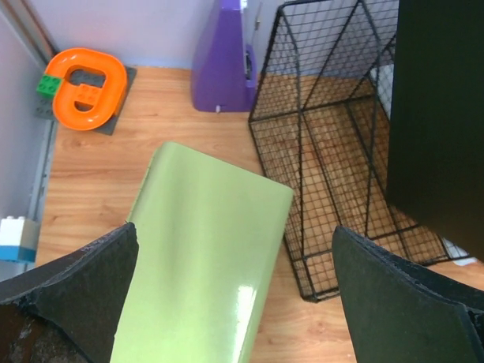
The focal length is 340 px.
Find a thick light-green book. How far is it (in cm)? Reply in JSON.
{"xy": [204, 260], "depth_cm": 32.5}
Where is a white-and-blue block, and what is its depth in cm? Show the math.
Pixel: (14, 239)
Endpoints: (13, 261), (18, 217)
Apparent span = √((18 − 13)² + (261 − 217)²) = 44 px
True span ≈ 6.2 cm
Distance = focal length × true span / apparent span = 340 × 6.2 / 44 = 47.9 cm
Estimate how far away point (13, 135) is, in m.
0.498
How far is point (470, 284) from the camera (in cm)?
53.4
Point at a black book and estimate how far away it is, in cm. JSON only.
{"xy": [482, 135], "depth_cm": 25.9}
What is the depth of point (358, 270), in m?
0.119
